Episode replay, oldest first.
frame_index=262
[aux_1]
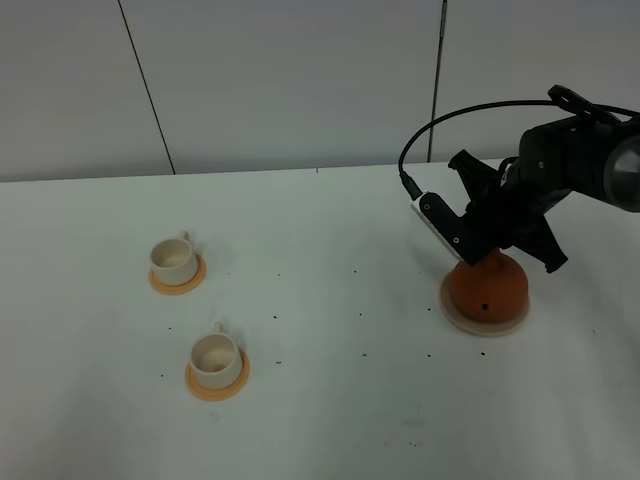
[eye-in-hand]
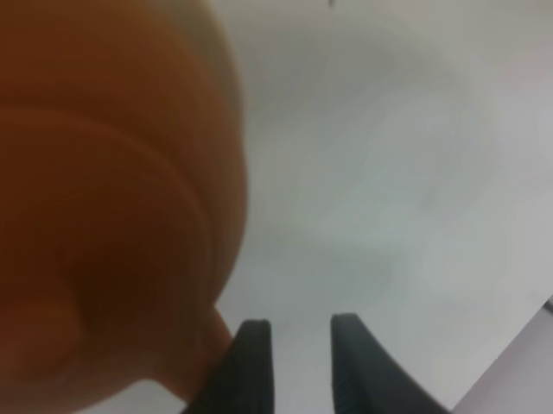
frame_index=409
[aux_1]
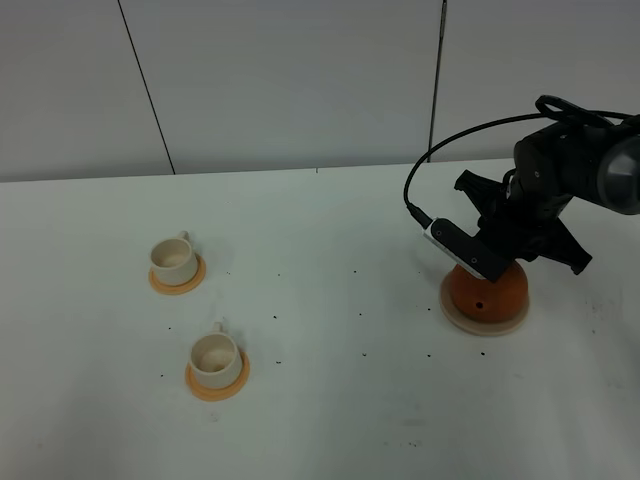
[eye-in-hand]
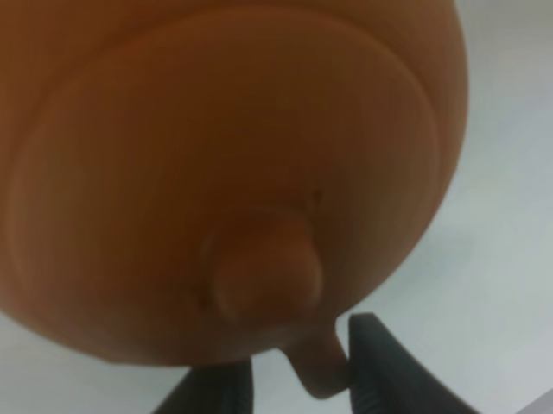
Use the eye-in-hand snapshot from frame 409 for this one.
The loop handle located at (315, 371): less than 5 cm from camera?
no
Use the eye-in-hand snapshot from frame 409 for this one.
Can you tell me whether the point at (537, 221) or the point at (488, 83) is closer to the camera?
point at (488, 83)
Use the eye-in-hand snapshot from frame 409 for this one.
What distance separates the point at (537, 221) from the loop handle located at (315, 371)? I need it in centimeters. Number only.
13.5
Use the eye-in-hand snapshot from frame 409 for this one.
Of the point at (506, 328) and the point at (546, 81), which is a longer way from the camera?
point at (506, 328)
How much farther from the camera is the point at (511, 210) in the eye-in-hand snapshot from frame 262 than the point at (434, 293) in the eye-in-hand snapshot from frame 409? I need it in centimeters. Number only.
3.7
